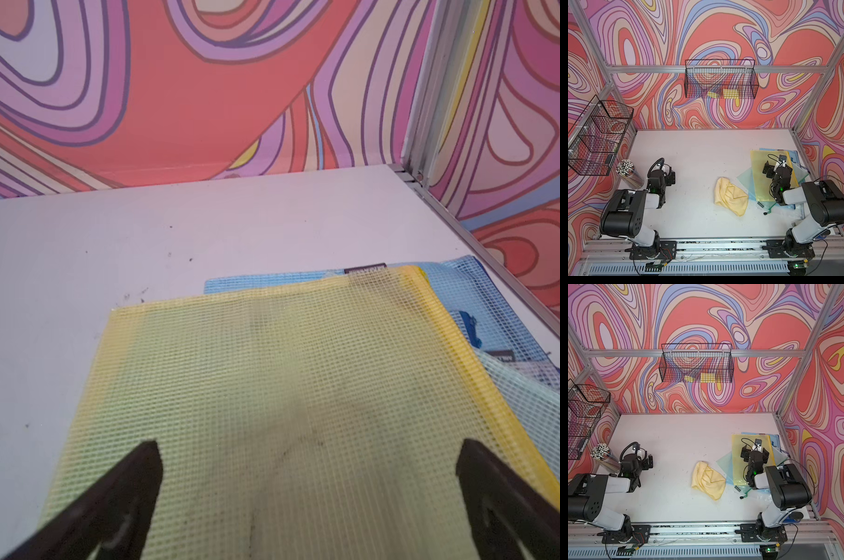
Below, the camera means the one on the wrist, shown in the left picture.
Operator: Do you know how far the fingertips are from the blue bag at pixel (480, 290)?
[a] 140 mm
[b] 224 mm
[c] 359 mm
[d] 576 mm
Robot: [b]
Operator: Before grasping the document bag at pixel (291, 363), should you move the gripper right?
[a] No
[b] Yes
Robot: [a]
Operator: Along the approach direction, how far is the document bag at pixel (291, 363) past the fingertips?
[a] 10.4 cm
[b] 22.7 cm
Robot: [a]
